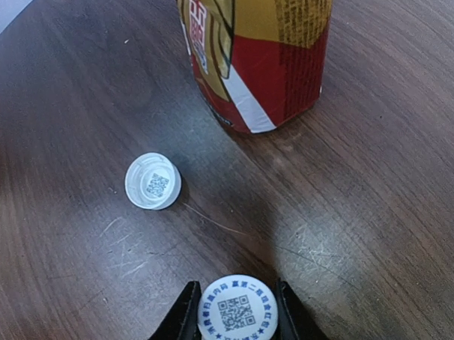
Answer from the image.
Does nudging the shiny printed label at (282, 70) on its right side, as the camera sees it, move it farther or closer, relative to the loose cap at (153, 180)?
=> closer
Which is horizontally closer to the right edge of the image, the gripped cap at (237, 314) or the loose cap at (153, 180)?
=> the gripped cap
